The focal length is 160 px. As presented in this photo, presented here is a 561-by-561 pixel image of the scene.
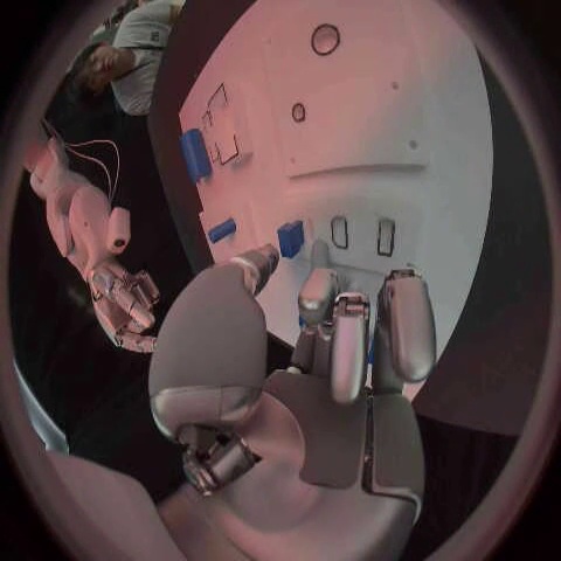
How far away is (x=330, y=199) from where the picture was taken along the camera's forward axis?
10.7 centimetres

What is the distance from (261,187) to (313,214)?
0.179ft

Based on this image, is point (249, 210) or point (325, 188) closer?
point (325, 188)

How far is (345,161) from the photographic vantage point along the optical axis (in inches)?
3.52

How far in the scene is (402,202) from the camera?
80 millimetres

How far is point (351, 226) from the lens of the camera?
107 mm

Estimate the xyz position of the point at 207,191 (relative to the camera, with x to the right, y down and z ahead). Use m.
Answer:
(-0.100, -0.096, 0.185)

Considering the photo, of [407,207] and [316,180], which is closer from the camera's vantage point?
[407,207]

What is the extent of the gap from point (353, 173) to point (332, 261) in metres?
0.058

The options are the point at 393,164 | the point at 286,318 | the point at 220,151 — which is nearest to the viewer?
the point at 393,164

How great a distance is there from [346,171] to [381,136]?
0.030 m

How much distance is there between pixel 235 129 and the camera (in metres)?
0.123

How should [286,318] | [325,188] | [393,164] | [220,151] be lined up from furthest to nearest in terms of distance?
[286,318] > [220,151] > [325,188] > [393,164]

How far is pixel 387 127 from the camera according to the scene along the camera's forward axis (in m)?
0.066

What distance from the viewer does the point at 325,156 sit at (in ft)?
0.310

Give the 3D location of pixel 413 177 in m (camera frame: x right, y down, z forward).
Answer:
(0.079, -0.051, 0.070)

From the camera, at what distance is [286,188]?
12.3cm

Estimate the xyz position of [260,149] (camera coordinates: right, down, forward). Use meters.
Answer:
(-0.020, -0.093, 0.120)

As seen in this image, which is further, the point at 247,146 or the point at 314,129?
the point at 247,146

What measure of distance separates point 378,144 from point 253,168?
106 mm

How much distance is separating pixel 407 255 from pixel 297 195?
3.56 inches

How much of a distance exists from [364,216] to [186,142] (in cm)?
20.3

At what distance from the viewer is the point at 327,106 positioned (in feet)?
0.259
